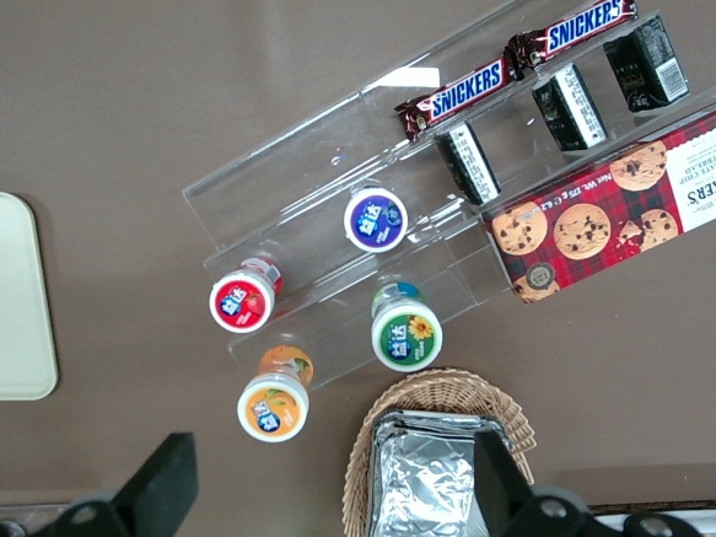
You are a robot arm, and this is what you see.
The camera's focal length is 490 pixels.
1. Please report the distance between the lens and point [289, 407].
39.3 cm
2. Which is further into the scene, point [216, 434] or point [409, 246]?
point [216, 434]
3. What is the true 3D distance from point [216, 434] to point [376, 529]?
23.1 cm
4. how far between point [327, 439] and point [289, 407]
26.5 cm
